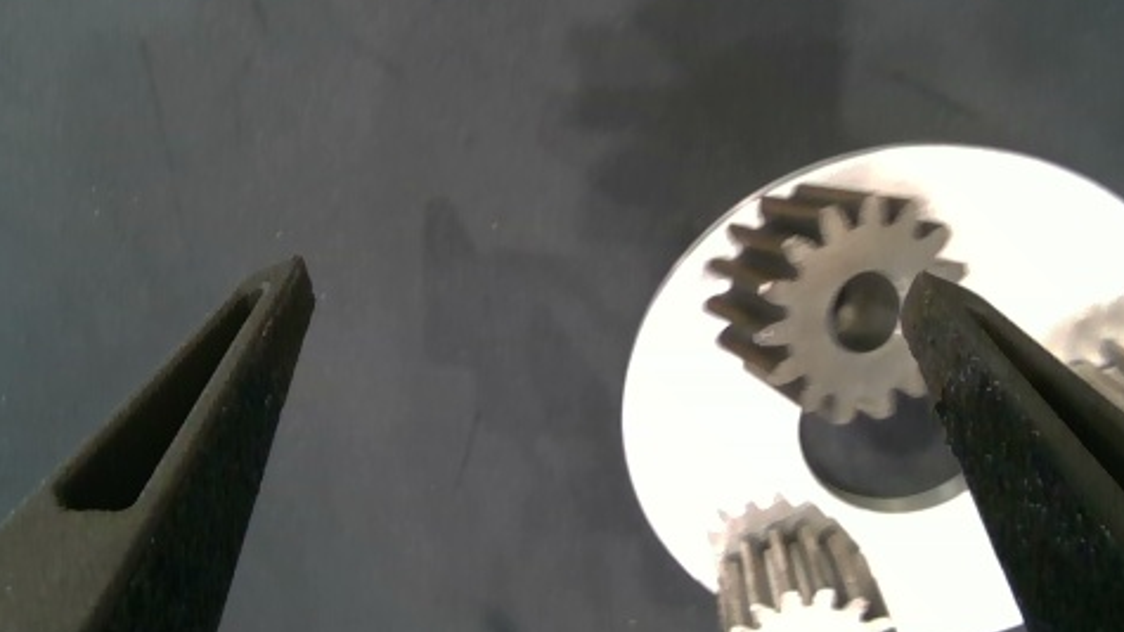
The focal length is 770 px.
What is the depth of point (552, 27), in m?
0.176
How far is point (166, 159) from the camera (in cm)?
19.9
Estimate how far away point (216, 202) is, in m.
0.201
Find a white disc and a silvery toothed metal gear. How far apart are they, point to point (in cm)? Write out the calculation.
White disc: pixel (1061, 252), depth: about 17.2 cm
Silvery toothed metal gear: pixel (836, 252), depth: about 14.4 cm
Offset across the image: about 6.2 cm
Depth offset = 17.2 - 14.4 = 2.8 cm
Straight-line distance = sqrt(offset across the image^2 + depth offset^2) = sqrt(6.2^2 + 2.8^2) = 6.8 cm
